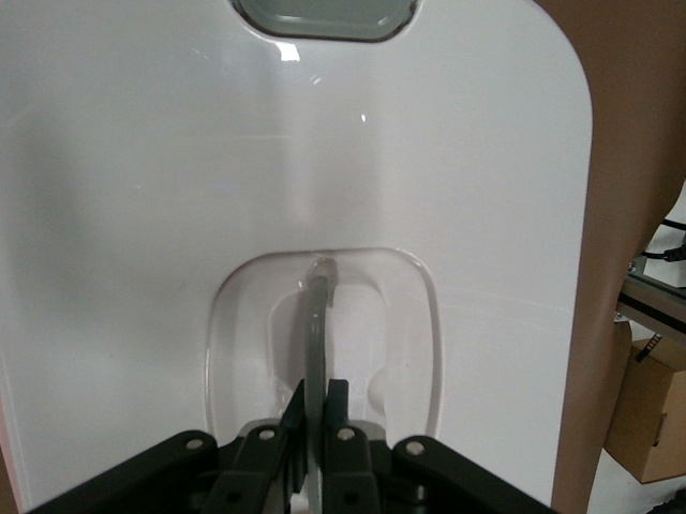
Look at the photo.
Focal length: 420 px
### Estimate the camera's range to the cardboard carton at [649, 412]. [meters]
Around 0.496 meters.

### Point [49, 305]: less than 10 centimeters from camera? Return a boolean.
false

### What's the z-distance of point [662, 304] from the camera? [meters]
It's roughly 0.407 meters from the lens.

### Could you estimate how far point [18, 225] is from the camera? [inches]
6.7 inches from the camera.

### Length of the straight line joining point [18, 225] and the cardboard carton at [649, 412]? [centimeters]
Approximately 62.9 centimeters.

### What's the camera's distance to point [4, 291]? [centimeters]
Depth: 17.8 centimeters.

